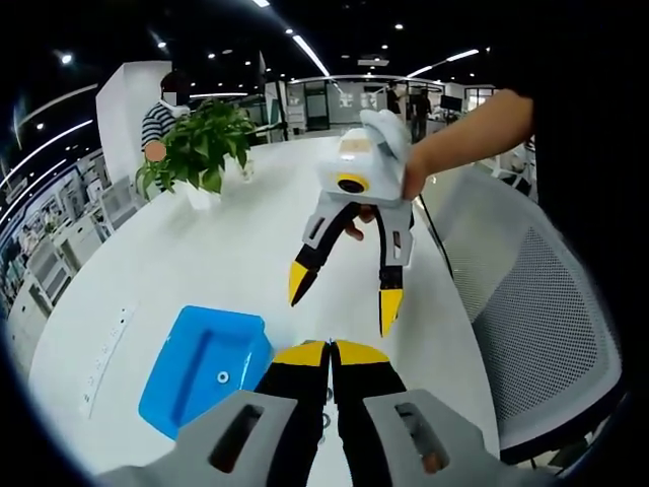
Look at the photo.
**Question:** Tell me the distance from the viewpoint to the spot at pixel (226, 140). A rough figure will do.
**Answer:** Around 49 centimeters

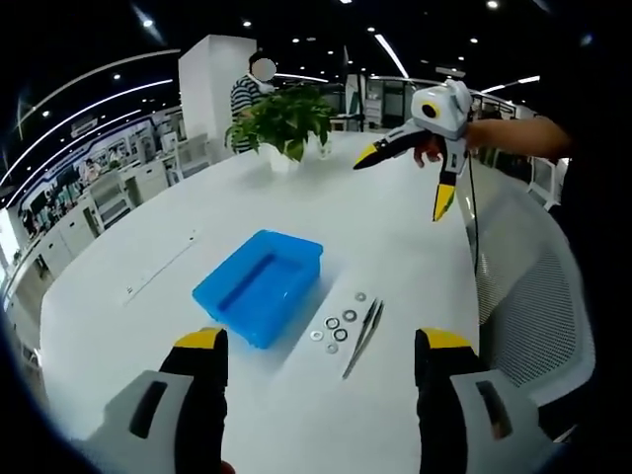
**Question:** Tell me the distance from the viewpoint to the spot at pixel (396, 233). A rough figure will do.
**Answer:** Around 41 centimeters

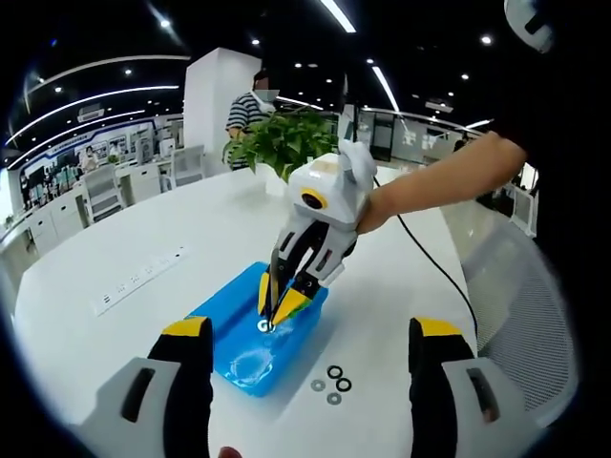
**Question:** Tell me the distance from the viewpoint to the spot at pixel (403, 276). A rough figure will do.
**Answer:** Around 36 centimeters

